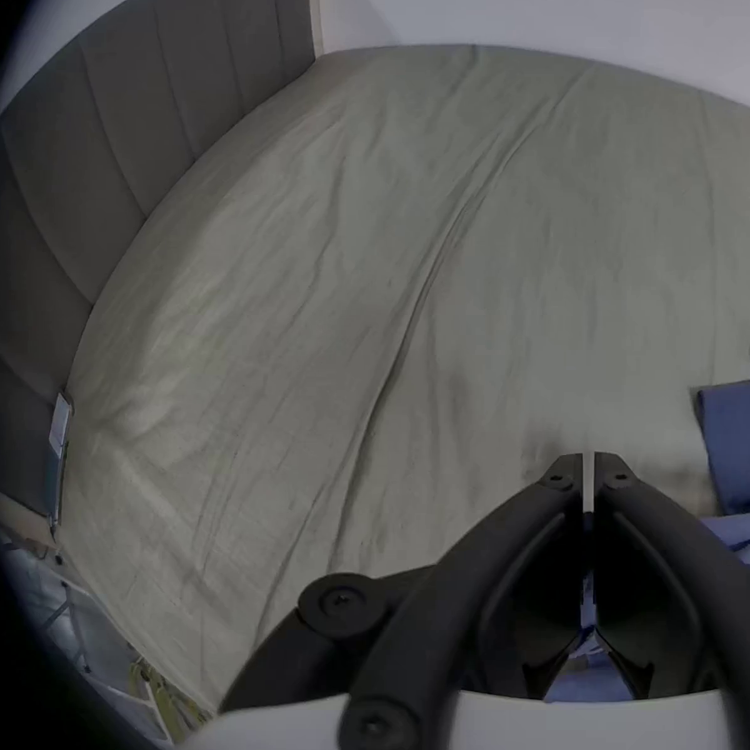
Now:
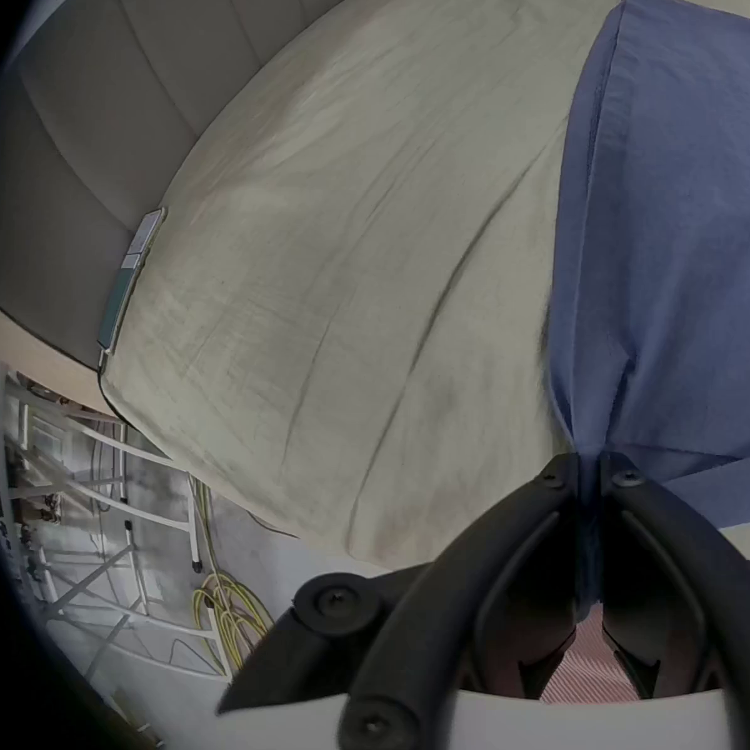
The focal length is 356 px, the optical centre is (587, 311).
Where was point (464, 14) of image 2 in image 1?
[283, 240]
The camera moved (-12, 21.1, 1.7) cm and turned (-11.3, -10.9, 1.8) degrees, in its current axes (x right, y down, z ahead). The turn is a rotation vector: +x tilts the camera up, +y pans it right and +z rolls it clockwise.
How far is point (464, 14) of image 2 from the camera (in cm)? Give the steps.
Match in image 1: (283, 240)
Lens distortion: too large to triangulate
Depth by eye ≈ 29.0 cm
